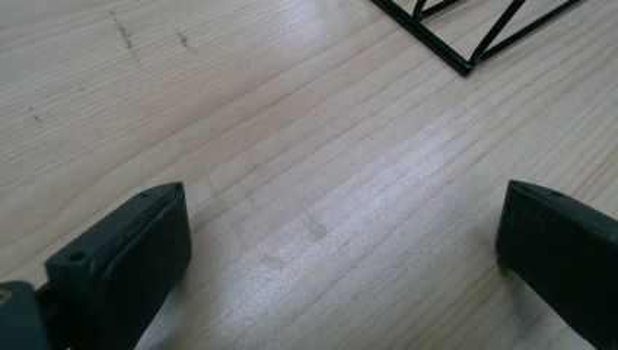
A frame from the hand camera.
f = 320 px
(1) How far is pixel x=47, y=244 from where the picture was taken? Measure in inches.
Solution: About 4.0 inches from the camera.
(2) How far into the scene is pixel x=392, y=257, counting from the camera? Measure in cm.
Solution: Approximately 9.8 centimetres.
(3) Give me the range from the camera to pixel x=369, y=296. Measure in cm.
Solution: Pixel x=369, y=296 sits about 9.4 centimetres away.
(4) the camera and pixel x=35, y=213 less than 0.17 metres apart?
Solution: yes
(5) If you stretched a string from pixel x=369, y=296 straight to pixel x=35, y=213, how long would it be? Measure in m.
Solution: 0.113 metres or so.
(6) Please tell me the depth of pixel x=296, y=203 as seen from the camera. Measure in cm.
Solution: Looks like 10.6 centimetres.
